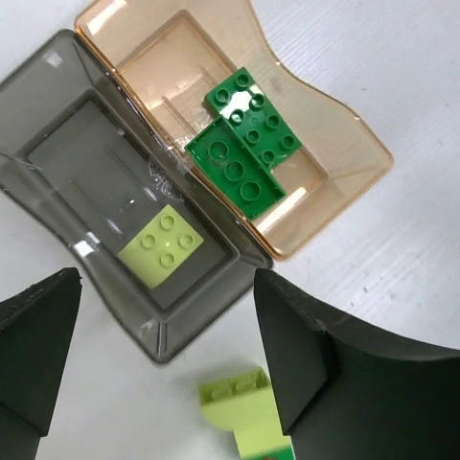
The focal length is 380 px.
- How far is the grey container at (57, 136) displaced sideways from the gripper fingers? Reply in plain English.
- Just about 0.074 m to the left.
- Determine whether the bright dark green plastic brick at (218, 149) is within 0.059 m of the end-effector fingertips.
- Nope.
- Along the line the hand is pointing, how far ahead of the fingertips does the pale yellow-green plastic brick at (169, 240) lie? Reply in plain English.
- 0.061 m from the fingertips.
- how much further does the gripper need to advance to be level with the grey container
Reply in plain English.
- Around 0.125 m forward.
